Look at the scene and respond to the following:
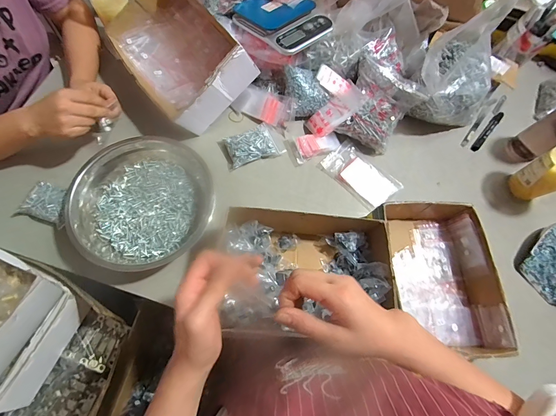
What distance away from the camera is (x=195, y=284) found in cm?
31.8

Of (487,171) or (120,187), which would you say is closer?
(120,187)

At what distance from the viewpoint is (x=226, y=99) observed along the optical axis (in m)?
0.58

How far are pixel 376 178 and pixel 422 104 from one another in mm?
191

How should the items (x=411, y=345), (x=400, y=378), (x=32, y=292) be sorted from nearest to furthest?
1. (x=400, y=378)
2. (x=411, y=345)
3. (x=32, y=292)

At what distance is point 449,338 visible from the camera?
1.711 feet

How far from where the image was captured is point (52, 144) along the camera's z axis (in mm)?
550

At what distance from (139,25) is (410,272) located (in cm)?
76.0

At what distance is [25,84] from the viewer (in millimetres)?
628

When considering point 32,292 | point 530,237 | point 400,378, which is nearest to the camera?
point 400,378

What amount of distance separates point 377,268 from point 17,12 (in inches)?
33.57

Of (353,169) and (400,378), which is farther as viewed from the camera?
(353,169)

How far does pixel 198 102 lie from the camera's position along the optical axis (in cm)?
53.6

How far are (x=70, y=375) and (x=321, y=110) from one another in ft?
2.42

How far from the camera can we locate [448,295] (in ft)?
1.84

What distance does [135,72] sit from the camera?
56.7 centimetres

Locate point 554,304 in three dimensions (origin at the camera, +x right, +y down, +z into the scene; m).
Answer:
(0.509, 0.176, 0.587)

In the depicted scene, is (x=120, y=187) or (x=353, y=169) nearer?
(x=120, y=187)

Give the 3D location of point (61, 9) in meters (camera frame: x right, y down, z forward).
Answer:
(-0.471, -0.433, 0.586)

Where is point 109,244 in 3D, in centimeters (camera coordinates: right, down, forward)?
(-30.5, 6.6, 50.6)

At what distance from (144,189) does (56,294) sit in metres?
0.23

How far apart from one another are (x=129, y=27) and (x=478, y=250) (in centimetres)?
83.0

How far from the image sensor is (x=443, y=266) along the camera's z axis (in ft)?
1.90
